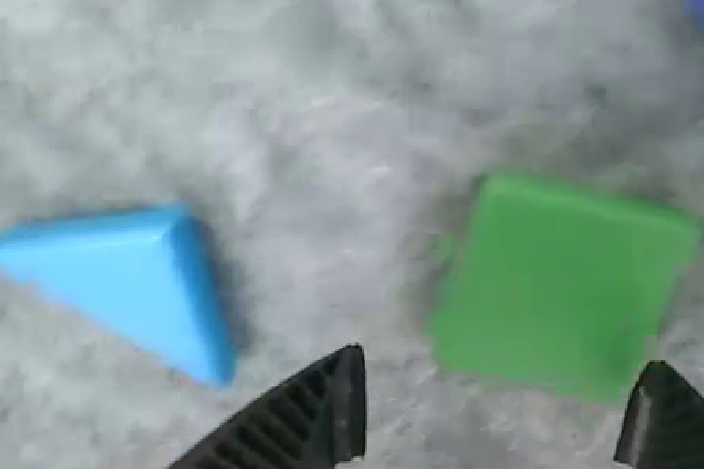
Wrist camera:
**Question:** What distance is the green square from the camera at? Give it in cm.
**Answer:** around 11.7 centimetres

**Question:** What's the actual width across the green square? Give it in cm.
**Answer:** around 3.5 centimetres

